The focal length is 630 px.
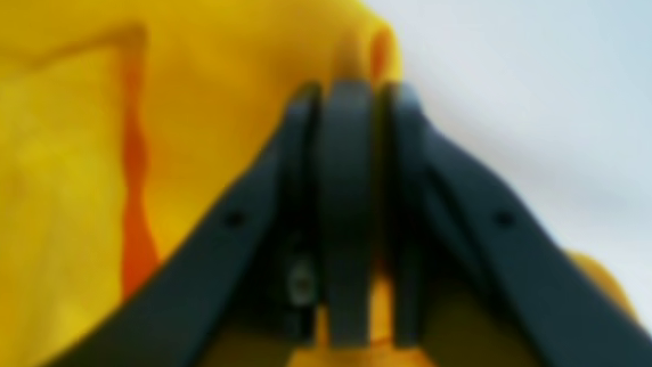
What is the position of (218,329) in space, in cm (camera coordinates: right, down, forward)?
(-1.2, 1.6, 7.0)

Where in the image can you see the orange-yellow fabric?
(371, 57)

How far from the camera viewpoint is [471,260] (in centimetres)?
7.9

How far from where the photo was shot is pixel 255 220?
8.5 cm

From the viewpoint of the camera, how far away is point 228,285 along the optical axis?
0.07 meters

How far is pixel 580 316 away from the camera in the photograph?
2.59 inches

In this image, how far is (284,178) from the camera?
0.09 metres

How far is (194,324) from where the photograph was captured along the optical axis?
0.07m

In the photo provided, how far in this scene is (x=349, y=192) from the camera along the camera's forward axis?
0.09m

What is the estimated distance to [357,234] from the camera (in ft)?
0.30
